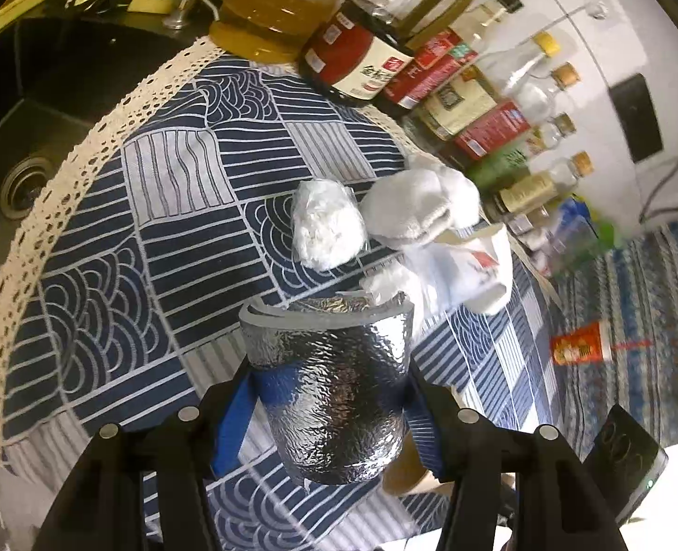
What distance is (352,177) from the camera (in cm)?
25.3

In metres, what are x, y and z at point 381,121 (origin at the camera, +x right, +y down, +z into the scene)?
(0.054, -0.191, 0.319)

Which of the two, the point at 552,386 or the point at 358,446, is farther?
the point at 552,386

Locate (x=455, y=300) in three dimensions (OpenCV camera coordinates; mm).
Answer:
(88, 18, 205)

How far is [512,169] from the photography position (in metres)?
0.361

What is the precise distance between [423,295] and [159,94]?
0.852 feet

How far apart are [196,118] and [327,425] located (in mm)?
219

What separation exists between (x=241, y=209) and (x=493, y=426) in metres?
0.182

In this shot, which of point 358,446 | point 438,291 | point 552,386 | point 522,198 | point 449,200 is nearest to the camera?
point 358,446

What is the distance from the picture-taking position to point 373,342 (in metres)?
0.077

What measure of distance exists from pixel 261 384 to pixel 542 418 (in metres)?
0.515

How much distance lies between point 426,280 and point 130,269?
0.625 feet

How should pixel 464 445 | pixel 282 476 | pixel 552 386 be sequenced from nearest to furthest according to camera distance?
pixel 464 445 → pixel 282 476 → pixel 552 386

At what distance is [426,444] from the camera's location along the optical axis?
75 millimetres

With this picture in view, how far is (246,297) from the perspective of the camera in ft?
0.546

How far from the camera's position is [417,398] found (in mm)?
89

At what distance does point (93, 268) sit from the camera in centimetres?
11.5

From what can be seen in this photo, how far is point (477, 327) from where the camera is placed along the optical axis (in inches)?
11.63

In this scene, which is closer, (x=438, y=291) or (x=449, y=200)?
(x=449, y=200)

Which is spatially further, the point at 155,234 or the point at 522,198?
the point at 522,198

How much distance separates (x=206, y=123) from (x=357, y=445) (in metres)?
0.226

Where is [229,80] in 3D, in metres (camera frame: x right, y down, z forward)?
(-0.098, -0.182, 0.208)

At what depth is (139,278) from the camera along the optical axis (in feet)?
0.429
